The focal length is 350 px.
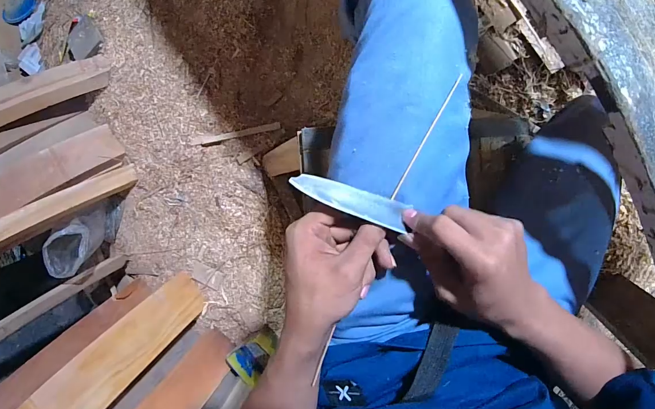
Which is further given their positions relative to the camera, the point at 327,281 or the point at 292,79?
the point at 292,79

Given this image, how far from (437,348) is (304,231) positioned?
0.543 ft

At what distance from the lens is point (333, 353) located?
342 millimetres

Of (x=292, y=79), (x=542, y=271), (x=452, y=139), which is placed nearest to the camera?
(x=452, y=139)

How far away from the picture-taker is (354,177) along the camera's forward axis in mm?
314

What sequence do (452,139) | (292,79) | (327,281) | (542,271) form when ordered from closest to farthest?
(327,281), (452,139), (542,271), (292,79)

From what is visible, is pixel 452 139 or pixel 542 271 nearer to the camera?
pixel 452 139

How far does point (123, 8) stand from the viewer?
2.873 feet

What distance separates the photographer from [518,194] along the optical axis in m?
0.409

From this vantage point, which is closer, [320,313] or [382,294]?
[320,313]

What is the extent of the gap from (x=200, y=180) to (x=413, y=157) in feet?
2.306

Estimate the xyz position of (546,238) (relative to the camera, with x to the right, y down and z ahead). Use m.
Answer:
(0.251, 0.042, 0.350)

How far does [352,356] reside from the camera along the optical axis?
1.099ft

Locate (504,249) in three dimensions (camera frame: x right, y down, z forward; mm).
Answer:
(135, 36, 245)

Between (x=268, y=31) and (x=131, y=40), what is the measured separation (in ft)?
1.548

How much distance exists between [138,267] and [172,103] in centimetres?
50.9

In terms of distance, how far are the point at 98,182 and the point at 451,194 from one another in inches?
36.30

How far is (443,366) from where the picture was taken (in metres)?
0.291

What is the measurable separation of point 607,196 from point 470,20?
1.040ft

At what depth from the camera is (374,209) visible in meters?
0.289

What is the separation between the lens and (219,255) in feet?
2.955

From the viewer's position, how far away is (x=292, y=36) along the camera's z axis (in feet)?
2.692

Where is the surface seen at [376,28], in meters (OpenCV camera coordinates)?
(0.042, -0.162, 0.292)
